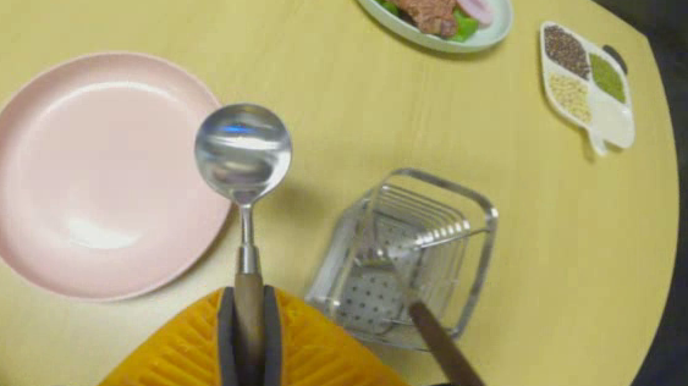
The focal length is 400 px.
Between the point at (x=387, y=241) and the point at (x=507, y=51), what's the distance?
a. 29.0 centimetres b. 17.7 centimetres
a

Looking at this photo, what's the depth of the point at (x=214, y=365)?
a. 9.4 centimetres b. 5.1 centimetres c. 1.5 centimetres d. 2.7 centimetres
a

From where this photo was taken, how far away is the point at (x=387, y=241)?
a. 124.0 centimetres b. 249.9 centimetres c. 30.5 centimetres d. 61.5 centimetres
c

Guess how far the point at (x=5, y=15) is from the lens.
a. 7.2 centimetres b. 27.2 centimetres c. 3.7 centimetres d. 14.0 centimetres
b

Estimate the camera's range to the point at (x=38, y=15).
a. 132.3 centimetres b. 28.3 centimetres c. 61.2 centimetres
b

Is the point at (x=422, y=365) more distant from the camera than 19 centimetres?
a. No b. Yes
b

